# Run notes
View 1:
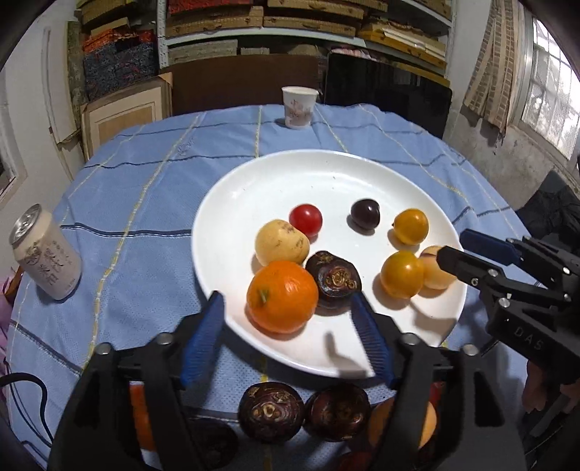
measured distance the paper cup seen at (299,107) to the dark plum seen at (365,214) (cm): 29.5
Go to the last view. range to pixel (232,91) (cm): 100.1
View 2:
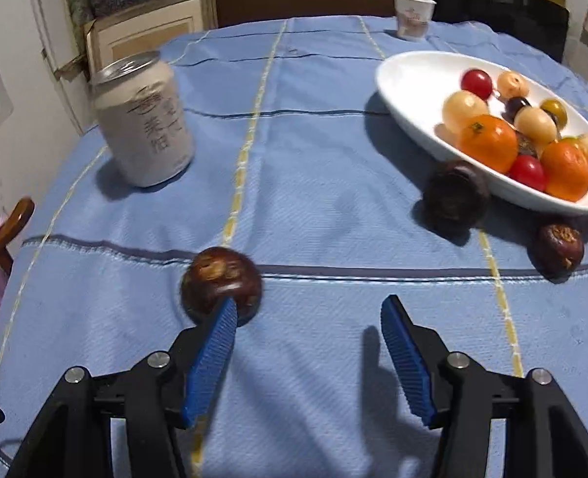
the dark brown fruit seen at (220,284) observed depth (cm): 12.9
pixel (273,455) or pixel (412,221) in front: pixel (273,455)
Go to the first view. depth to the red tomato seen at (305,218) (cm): 19.1
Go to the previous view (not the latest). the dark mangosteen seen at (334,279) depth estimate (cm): 15.4
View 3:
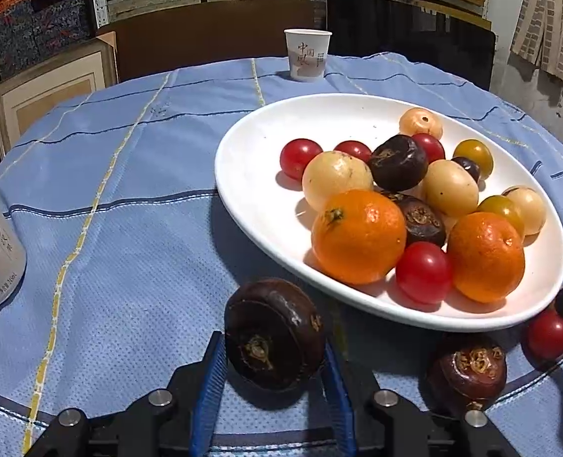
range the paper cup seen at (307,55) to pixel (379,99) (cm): 19.1
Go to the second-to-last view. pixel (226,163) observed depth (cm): 21.5
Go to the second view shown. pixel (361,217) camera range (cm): 17.6
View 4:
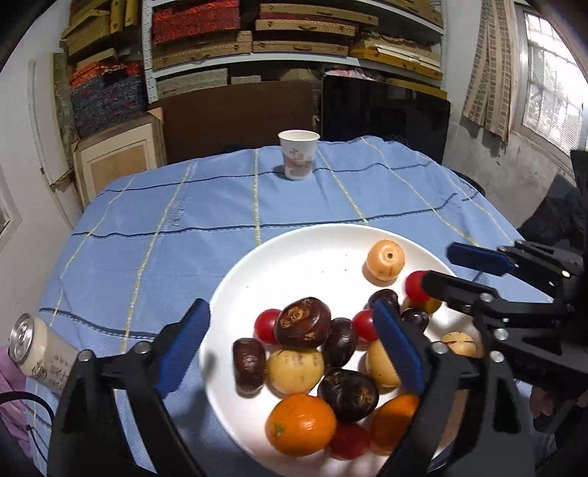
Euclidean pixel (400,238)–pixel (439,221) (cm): 15.9
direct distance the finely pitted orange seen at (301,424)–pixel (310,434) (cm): 0.9
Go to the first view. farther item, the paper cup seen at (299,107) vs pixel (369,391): paper cup seen at (299,107)
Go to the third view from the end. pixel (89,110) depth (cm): 116.3
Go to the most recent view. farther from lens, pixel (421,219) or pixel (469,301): pixel (421,219)
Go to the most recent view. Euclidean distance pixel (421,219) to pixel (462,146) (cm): 147.7
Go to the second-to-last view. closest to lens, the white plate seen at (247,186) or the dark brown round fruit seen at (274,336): dark brown round fruit
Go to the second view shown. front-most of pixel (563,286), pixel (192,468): pixel (192,468)
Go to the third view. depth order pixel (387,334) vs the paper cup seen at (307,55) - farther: paper cup seen at (307,55)
